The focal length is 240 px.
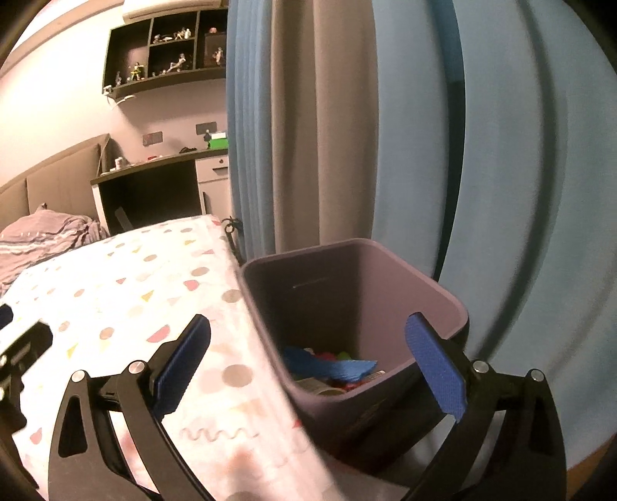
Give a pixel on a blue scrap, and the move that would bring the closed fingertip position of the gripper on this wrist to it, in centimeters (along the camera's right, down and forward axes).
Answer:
[328,364], offset (3.1, 13.5, 20.4)

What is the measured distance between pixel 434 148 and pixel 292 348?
1.215ft

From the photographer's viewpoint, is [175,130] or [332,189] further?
[175,130]

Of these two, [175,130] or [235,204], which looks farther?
[175,130]

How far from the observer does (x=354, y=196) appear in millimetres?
391

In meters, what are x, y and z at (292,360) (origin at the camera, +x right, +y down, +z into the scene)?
(-0.023, 0.176, 0.358)

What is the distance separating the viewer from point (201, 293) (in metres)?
0.310

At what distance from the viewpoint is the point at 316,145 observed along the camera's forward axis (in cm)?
41.9

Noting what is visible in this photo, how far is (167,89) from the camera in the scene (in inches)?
50.31

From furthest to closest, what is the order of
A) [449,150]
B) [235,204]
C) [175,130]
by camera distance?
[175,130] → [235,204] → [449,150]

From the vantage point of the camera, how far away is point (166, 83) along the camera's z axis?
3.909 ft

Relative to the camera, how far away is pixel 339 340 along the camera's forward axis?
0.460m

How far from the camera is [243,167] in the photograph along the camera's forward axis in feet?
3.077

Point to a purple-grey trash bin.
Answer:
(436, 305)

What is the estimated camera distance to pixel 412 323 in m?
0.098

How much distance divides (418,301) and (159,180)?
1.585 meters

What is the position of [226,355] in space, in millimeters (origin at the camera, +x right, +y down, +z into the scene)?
(-83, 106, 218)

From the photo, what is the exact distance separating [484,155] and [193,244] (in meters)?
0.506

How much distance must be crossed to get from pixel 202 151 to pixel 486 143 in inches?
54.02
